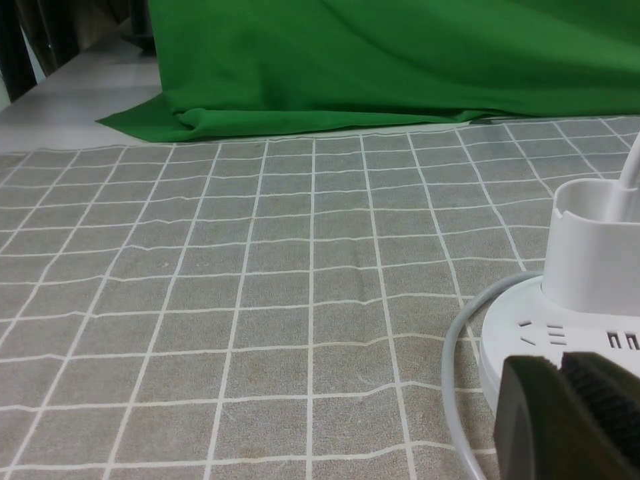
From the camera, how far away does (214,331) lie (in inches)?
14.42

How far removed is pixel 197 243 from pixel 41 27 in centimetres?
98.1

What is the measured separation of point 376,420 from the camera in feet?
0.98

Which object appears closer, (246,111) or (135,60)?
(246,111)

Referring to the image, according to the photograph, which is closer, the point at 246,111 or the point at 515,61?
the point at 515,61

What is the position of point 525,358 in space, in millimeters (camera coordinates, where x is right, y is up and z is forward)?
(38, -22, 113)

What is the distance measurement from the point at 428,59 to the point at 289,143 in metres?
0.16

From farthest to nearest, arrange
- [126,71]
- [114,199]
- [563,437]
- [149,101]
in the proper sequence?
1. [126,71]
2. [149,101]
3. [114,199]
4. [563,437]

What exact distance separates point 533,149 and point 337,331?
0.29 meters

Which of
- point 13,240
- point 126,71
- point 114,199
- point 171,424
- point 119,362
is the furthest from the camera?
point 126,71

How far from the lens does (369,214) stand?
474 mm

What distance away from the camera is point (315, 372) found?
33.1 centimetres

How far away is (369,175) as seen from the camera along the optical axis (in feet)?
1.74

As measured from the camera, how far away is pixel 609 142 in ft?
1.79

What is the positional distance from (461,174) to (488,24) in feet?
0.53

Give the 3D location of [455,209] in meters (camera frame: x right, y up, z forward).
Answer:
(0.106, 0.024, 0.469)

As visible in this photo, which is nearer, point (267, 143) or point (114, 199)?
point (114, 199)

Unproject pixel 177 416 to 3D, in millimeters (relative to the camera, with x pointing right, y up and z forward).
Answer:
(-74, -91, 312)

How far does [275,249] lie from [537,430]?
35.2cm

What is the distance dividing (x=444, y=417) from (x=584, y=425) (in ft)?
0.70

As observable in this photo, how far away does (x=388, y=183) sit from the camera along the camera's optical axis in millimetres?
515

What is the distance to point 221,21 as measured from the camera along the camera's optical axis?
60.4 centimetres

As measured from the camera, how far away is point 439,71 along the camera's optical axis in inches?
23.80
